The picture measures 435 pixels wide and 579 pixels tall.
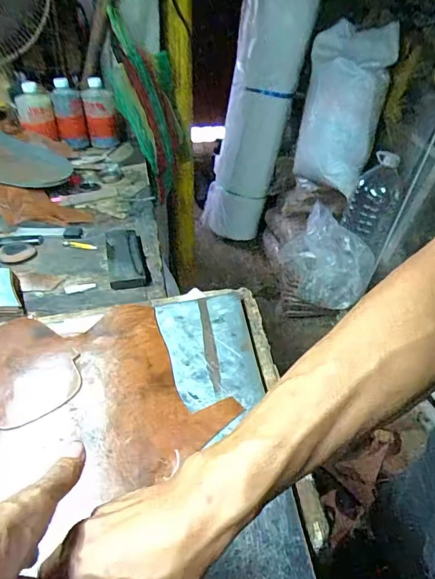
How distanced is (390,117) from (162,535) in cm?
199.2

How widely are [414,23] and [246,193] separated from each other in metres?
1.024

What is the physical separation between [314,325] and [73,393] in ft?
5.012

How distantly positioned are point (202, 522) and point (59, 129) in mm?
1008

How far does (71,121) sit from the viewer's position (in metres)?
1.043

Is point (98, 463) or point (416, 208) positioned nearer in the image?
point (98, 463)

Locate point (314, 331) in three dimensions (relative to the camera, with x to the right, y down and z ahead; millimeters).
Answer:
(421, 182, 1866)

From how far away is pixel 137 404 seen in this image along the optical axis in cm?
43.7

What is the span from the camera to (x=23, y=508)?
231 millimetres

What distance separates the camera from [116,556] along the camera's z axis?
0.242 m

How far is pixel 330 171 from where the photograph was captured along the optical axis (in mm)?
1884

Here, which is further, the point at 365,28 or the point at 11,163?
the point at 365,28

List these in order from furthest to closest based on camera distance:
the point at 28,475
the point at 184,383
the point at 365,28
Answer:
the point at 365,28 > the point at 184,383 > the point at 28,475

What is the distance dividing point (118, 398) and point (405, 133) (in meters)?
1.747

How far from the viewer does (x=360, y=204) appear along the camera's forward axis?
1.704 metres

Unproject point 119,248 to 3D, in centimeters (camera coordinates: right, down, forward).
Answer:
(-15.8, -6.6, 70.6)

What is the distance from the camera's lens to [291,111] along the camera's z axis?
2.046 meters

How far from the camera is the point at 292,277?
177.5cm

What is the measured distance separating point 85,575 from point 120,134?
40.71 inches

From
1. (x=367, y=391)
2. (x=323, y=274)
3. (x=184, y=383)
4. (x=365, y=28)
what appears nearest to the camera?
(x=367, y=391)

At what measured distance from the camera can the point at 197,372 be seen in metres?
0.467

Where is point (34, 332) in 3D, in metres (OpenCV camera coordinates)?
(-0.215, 0.051, 0.519)

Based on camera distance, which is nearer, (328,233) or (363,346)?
(363,346)
